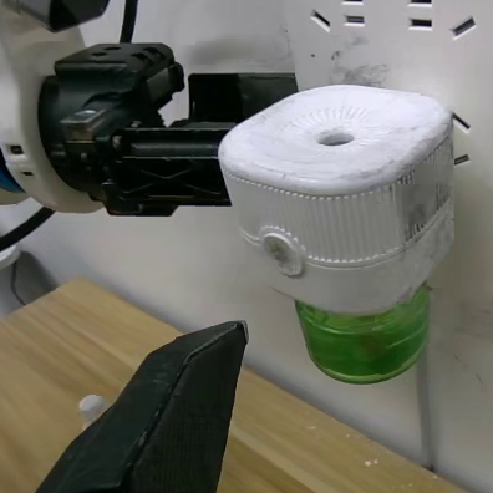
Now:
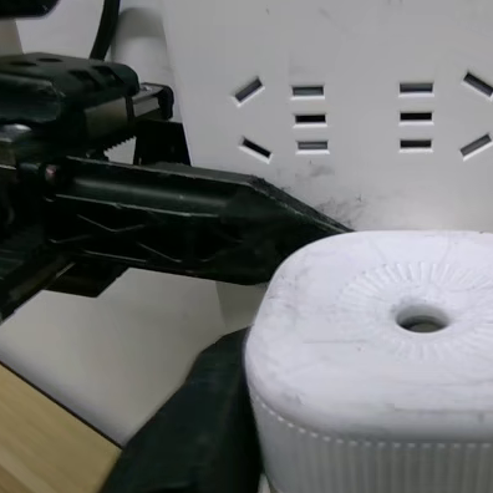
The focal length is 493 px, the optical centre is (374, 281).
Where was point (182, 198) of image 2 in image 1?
moved
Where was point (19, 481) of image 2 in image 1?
hidden
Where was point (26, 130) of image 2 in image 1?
moved
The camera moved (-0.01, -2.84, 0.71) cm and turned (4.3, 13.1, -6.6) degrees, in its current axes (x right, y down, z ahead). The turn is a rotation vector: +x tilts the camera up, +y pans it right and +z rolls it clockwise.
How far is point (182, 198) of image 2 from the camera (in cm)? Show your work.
Match in image 1: it moved, so can't triangulate
Depth ≈ 10.8 cm
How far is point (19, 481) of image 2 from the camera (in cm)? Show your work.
Match in image 1: hidden, so can't triangulate
Depth ≈ 33.9 cm
